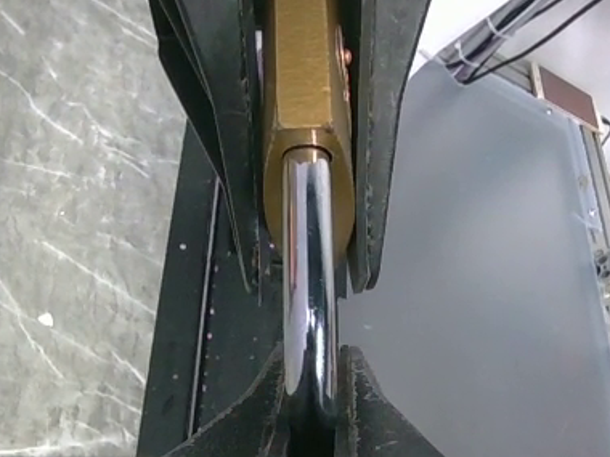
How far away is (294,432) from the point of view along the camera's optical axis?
9.3 cm

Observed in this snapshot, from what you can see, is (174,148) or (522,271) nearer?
(174,148)

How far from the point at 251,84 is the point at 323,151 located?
2.8 cm

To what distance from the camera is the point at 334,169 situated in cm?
10.8

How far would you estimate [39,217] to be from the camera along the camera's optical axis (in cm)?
46.3

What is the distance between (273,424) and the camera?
9.3cm

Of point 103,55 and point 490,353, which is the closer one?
point 103,55

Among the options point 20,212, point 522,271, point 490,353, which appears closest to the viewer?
point 20,212

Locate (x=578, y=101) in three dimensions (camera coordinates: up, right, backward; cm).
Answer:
(19.5, 42.1, -95.2)

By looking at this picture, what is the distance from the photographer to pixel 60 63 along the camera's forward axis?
53.3cm

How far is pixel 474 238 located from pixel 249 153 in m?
0.593

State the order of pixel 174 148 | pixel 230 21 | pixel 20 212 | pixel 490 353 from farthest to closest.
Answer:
pixel 490 353, pixel 174 148, pixel 20 212, pixel 230 21

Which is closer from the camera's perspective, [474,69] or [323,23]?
[323,23]

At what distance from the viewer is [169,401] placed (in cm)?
44.5

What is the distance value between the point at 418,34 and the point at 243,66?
3.4cm

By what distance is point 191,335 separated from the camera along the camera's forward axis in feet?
1.562

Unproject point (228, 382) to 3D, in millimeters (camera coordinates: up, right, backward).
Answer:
(-116, -57, -469)

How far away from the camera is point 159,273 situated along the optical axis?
0.487 m

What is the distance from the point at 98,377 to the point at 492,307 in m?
0.402

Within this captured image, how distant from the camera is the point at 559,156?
858 mm

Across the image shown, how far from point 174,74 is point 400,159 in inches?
21.01

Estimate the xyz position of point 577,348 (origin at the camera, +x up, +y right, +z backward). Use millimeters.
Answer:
(-137, 311, -687)

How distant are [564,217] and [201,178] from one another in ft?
1.607
